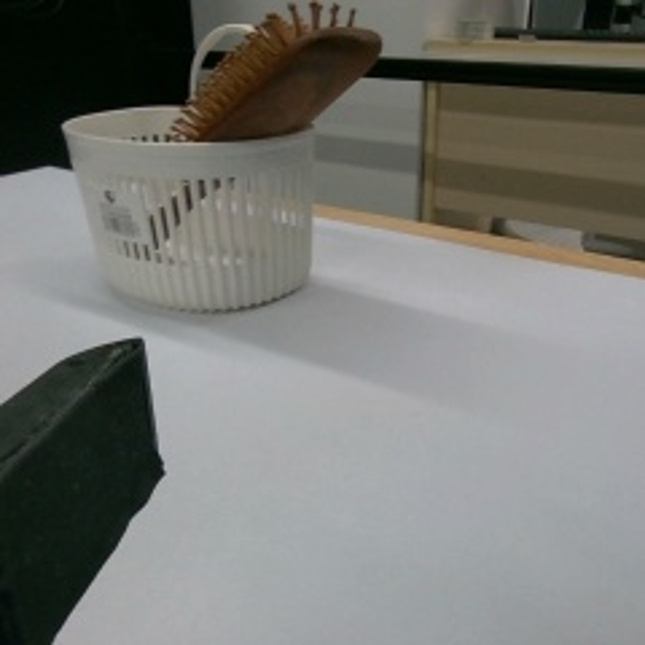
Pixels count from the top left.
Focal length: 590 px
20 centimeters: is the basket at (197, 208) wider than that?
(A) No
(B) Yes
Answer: (A) No
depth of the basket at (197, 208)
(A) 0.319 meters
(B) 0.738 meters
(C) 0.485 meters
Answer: (A) 0.319 meters
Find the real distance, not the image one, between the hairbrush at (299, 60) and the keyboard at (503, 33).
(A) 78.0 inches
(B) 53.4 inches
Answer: (B) 53.4 inches
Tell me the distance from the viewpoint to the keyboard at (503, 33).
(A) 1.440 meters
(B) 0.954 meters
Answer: (A) 1.440 meters
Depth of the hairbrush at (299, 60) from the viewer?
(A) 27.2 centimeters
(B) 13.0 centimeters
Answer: (A) 27.2 centimeters
